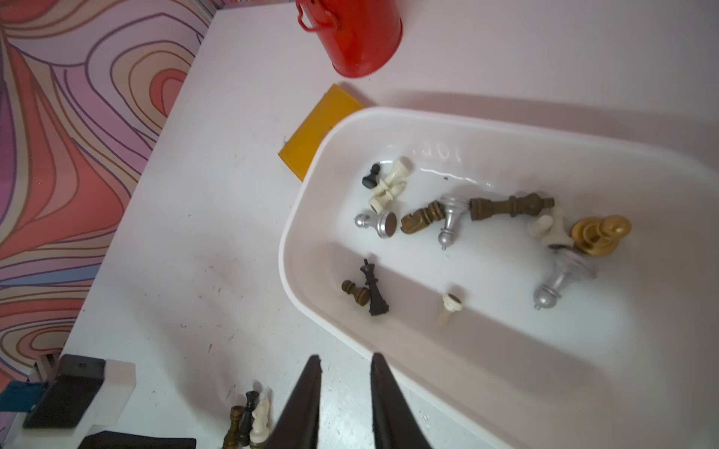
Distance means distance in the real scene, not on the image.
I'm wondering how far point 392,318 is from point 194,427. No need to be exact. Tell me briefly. roughly 0.27 m
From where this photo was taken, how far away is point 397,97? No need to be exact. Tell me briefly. Somewhere near 0.28 m.
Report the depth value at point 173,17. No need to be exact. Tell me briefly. Estimated at 0.49 m.
